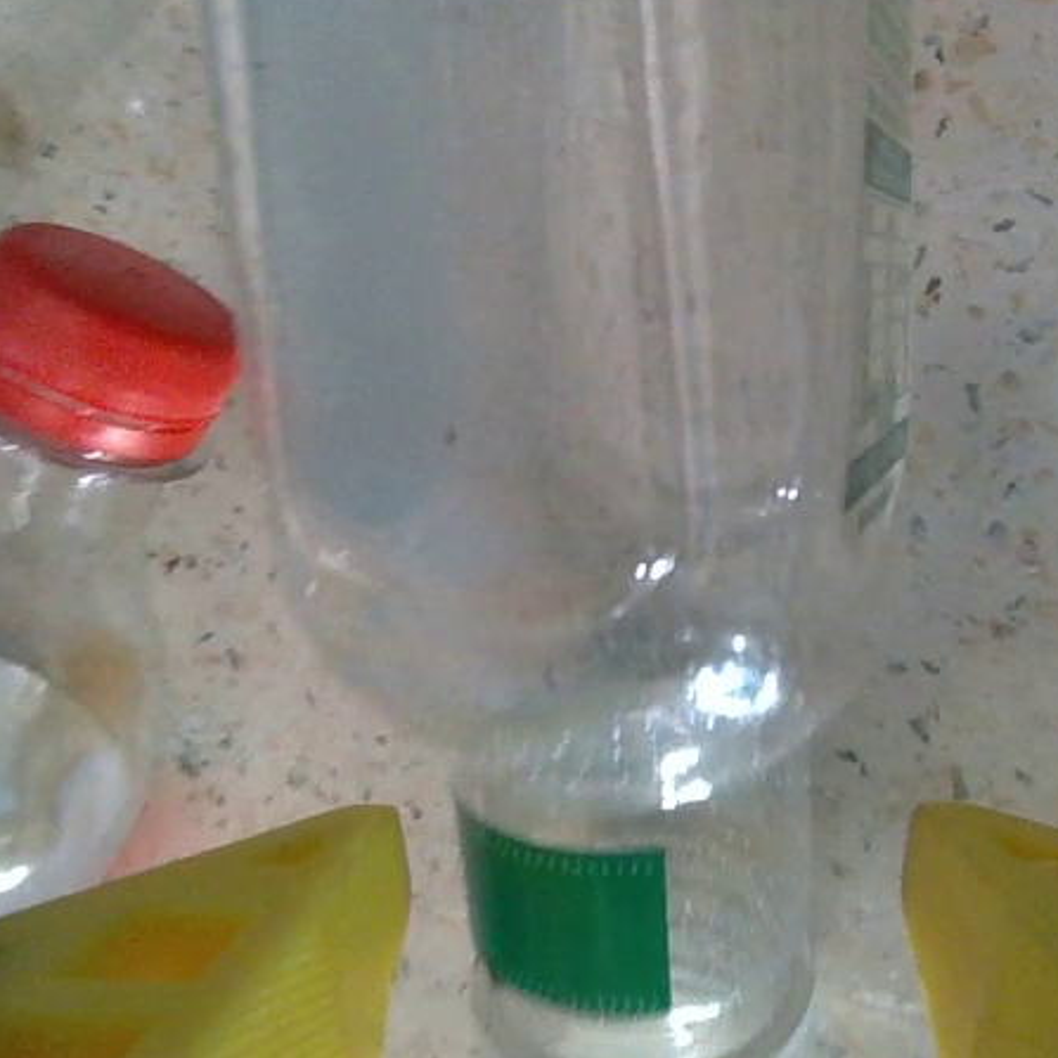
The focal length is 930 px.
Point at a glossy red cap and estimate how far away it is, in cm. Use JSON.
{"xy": [95, 344], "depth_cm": 10.1}
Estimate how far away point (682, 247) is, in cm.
12.2
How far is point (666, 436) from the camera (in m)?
0.125
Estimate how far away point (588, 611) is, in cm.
12.7
